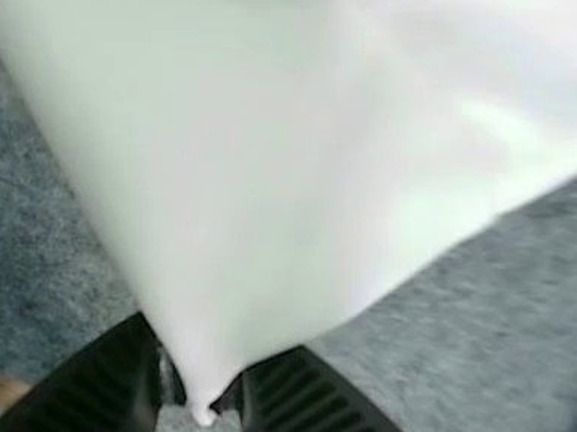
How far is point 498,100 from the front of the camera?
0.13 m

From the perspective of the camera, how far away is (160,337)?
0.387 ft

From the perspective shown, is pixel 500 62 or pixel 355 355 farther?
pixel 355 355

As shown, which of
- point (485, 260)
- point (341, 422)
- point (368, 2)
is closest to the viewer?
point (341, 422)

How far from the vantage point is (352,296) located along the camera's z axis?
0.15 m

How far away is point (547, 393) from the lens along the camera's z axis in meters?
0.17

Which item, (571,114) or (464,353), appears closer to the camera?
(571,114)

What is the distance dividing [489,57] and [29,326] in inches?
5.06

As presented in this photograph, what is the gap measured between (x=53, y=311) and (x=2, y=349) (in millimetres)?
20

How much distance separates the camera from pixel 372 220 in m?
0.14

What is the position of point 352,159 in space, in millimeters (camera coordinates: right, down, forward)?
(13, -11, 133)

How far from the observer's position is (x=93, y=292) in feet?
0.55

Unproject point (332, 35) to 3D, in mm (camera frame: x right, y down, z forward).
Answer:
(8, -33, 122)

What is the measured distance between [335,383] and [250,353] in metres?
0.02

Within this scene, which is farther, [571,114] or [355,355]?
[355,355]

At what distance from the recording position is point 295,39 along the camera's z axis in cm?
12.2

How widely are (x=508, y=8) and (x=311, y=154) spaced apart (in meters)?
0.04

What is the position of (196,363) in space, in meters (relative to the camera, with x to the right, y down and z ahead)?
(-0.016, 0.025, 0.116)

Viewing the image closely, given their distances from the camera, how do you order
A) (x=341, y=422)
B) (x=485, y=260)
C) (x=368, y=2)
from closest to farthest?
(x=341, y=422) < (x=368, y=2) < (x=485, y=260)

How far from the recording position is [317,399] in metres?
0.10

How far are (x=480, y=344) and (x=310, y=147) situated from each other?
7.1 cm

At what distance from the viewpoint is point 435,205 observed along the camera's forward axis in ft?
0.45
